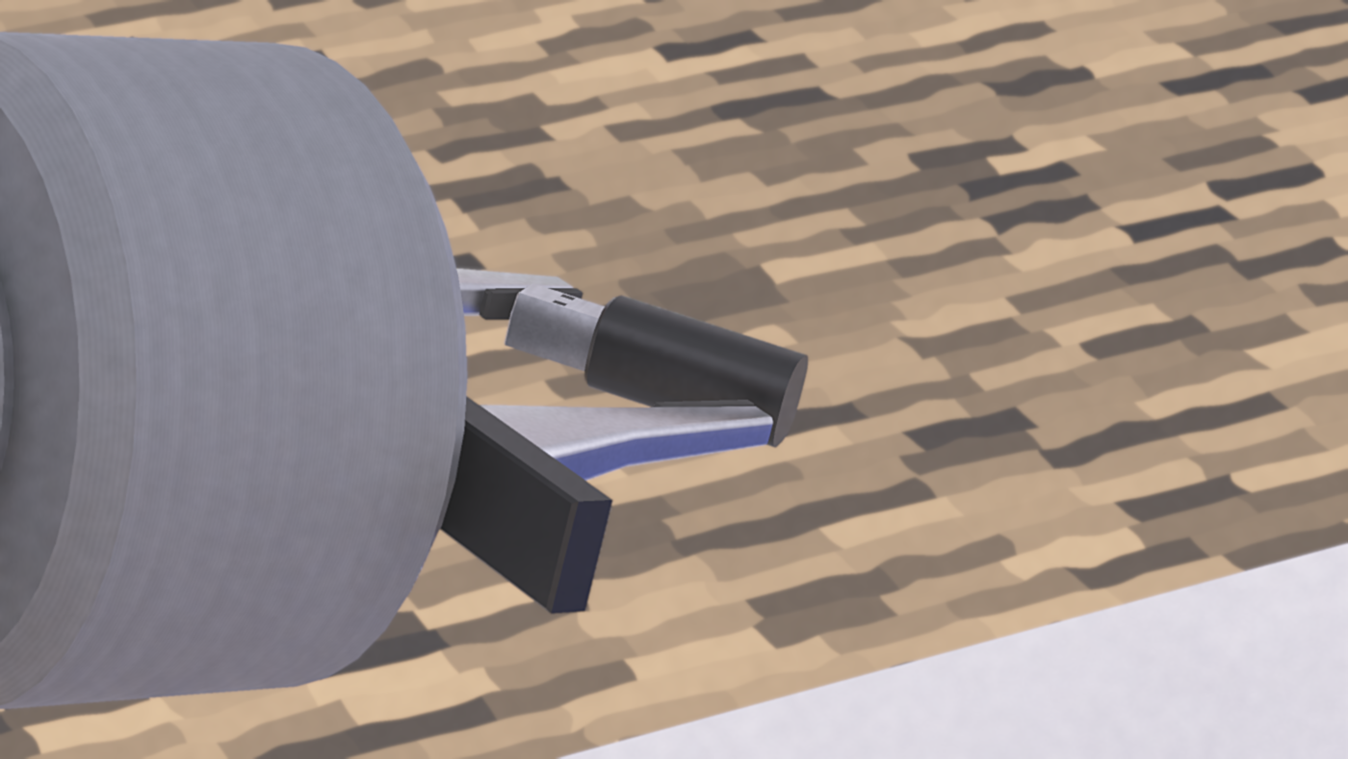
Query: From the viewpoint of this shot, is the surface at [350, 594] under 90 centimeters away? Answer yes or no.
Result: Yes.
Query: If I'm looking through this camera, how far away is the surface at [738, 444]? Answer in centimetres.
Result: 53.2 centimeters.
Query: depth check: the plug at pixel [658, 353] beyond the surface at [129, 290]? Answer yes or no.
Result: Yes.
Query: how far between the surface at [1203, 406] and the surface at [350, 594]
Answer in centimetres.
Result: 229.1 centimeters.
Query: What is the direct line distance between the surface at [1018, 604] and the plug at pixel [658, 353]? Answer in centimetres.
Result: 200.9 centimeters.
